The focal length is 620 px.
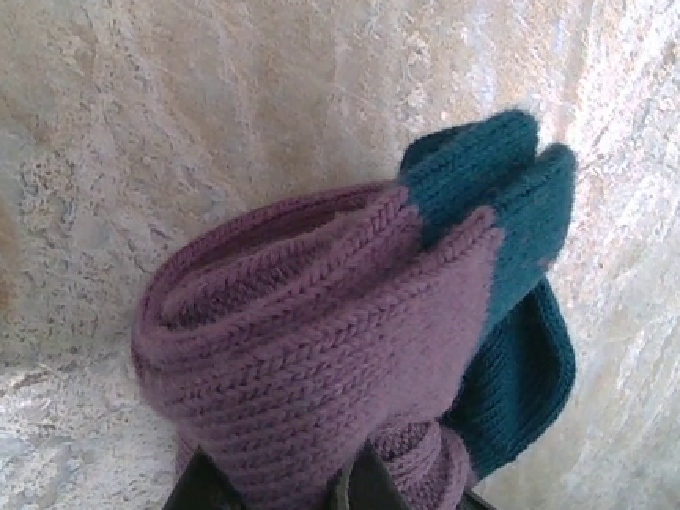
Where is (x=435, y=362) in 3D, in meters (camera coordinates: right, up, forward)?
(0.012, -0.014, 0.082)

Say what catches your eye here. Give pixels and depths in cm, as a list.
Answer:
- rolled purple sock (307,332): 6.4 cm
- teal cuff (496,206): 7.7 cm

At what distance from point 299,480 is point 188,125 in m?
0.063

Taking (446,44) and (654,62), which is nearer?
(446,44)

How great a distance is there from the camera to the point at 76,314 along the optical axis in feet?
0.338

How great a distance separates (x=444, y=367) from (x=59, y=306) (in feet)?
0.209

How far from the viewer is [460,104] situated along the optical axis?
138mm

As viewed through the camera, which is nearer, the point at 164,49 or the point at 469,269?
the point at 469,269

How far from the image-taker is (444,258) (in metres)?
0.072

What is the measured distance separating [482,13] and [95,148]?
86 mm

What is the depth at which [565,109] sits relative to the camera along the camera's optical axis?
158mm

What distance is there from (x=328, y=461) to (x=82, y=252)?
0.056m

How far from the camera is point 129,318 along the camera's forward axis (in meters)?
0.109

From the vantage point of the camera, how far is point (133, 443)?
11.8 centimetres

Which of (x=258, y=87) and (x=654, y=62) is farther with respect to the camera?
(x=654, y=62)

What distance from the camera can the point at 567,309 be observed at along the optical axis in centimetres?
18.7

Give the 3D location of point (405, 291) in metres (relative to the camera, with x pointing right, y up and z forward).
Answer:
(0.007, -0.004, 0.069)

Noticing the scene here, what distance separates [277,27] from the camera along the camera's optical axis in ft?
0.352
